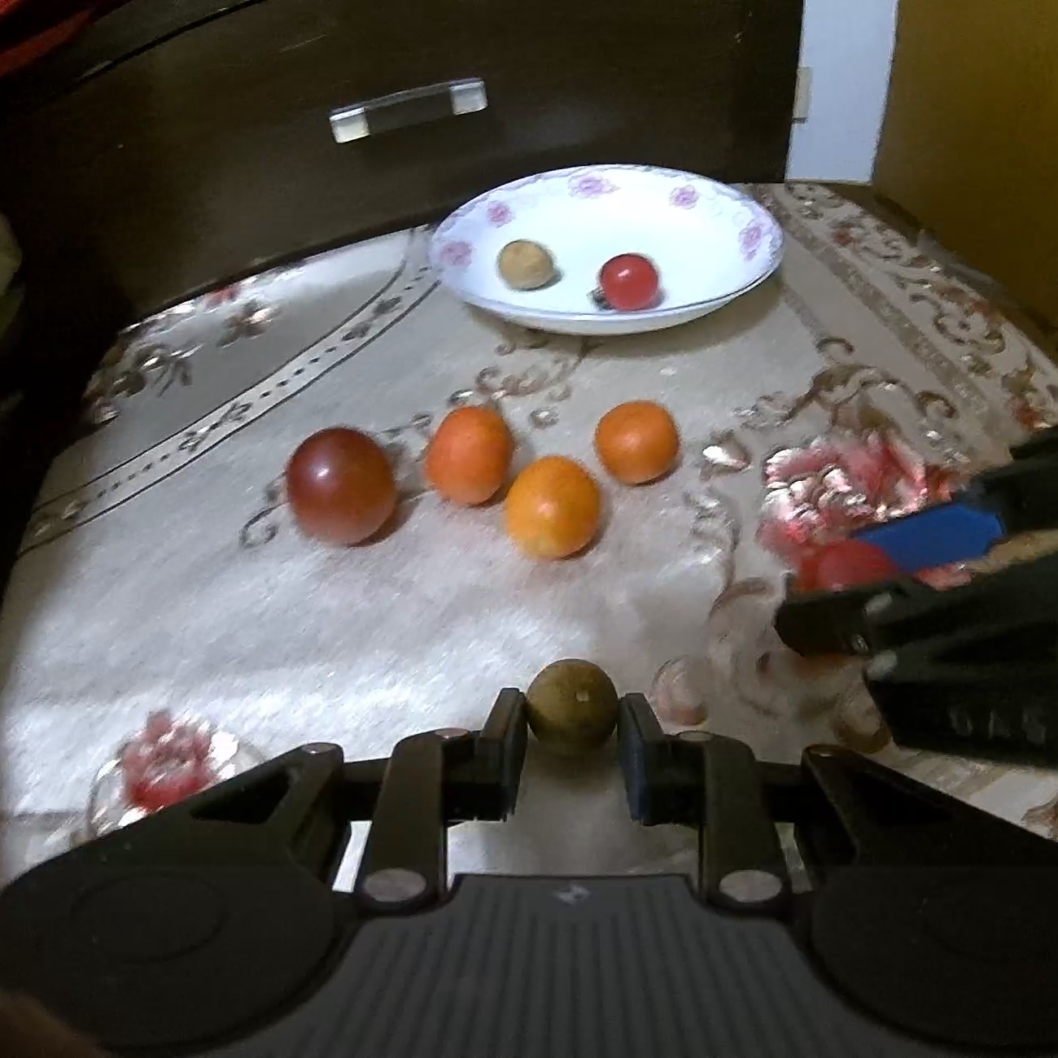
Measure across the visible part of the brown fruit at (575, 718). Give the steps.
Physical size ≈ 2.4 cm
Edges: (564, 659), (582, 755)
Size in pixels = sqrt((582 - 564)^2 + (755 - 659)^2) = 98 px
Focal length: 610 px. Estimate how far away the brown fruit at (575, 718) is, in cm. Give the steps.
Depth = focal length * physical size / size in pixels = 610 * 2.4 / 98 = 14.9 cm
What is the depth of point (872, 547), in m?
0.167
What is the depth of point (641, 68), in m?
0.286
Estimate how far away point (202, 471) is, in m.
0.240
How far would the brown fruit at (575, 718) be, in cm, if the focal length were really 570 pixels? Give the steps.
Depth = focal length * physical size / size in pixels = 570 * 2.4 / 98 = 14.0 cm
